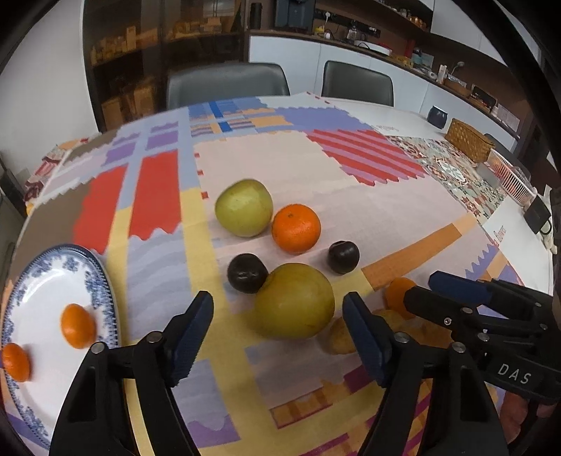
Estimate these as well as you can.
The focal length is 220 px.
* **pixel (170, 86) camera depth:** 432 mm
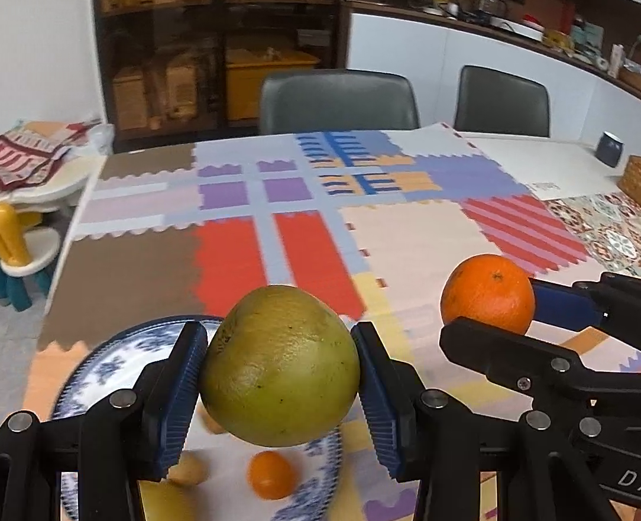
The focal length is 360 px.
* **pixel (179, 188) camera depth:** 491 mm
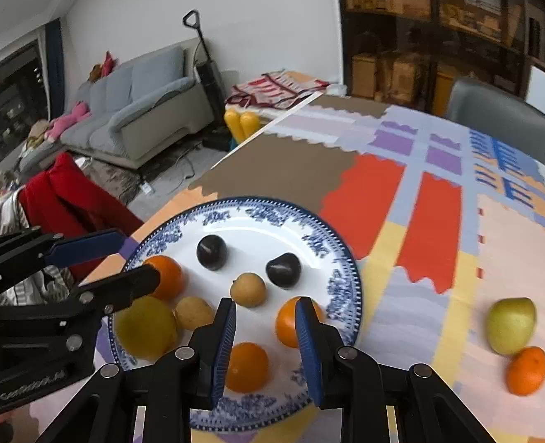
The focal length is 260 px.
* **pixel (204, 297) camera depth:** 205 mm
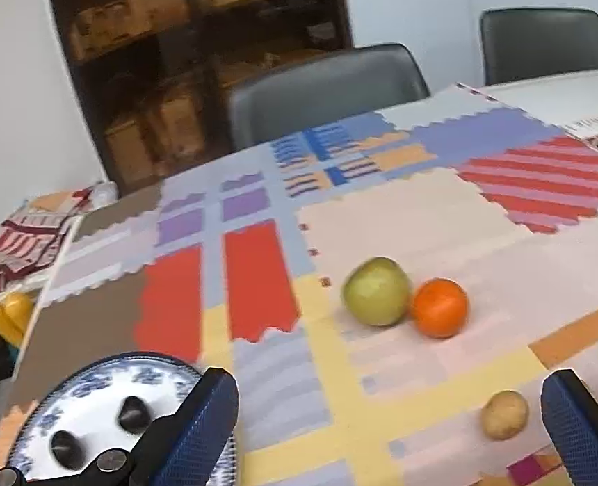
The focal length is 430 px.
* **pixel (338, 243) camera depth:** 414 mm
